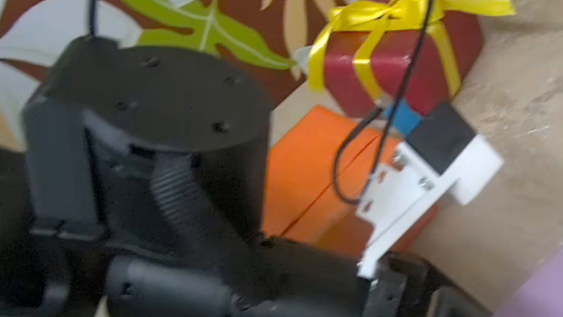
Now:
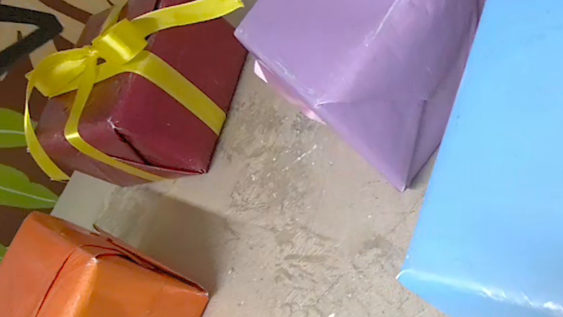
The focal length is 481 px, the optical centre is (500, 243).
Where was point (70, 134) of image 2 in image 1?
[360, 60]
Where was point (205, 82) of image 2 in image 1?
[460, 58]
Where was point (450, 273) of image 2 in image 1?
out of view
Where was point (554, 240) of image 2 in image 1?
out of view
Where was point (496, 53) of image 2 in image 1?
out of view
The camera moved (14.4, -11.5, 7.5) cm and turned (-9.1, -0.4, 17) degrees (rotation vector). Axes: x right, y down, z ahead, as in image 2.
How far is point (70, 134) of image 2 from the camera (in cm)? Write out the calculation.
In image 1: (360, 60)
Lens distortion: small, but non-square pixels can throw off triangulation
Depth ≈ 37.4 cm
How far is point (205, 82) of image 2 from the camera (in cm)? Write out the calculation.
In image 1: (460, 58)
Lens distortion: small, but non-square pixels can throw off triangulation
Depth ≈ 40.8 cm
